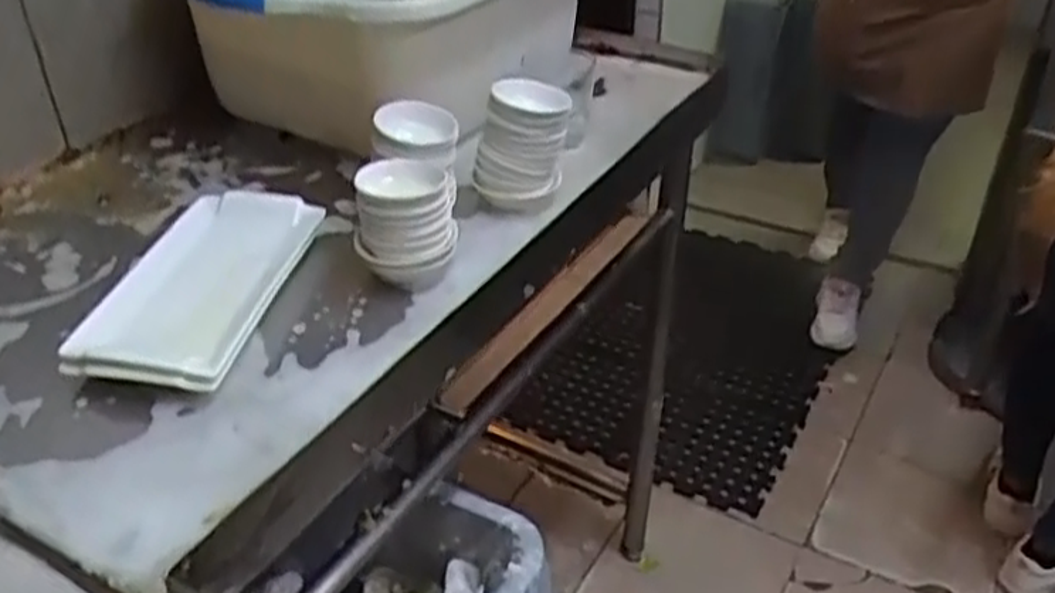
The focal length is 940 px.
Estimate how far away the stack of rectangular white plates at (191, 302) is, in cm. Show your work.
Edge pixels: (60, 371), (324, 210)
Actual size ≈ 25.6 cm
Size in the image = √((324 − 60)² + (371 − 210)²) = 309 px
Distance from the camera = focal length × actual size / size in the image = 940 × 25.6 / 309 = 77.9 cm
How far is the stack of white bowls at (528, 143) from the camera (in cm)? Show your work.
Edge pixels: (532, 79), (509, 209)
Actual size ≈ 12.7 cm
Size in the image = √((532 − 509)² + (209 − 79)²) = 132 px
Distance from the camera = focal length × actual size / size in the image = 940 × 12.7 / 132 = 90.4 cm
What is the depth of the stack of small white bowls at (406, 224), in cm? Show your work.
Edge pixels: (406, 158), (406, 289)
Actual size ≈ 11.2 cm
Size in the image = 289 − 158 = 131 px
Distance from the camera = focal length × actual size / size in the image = 940 × 11.2 / 131 = 80.4 cm
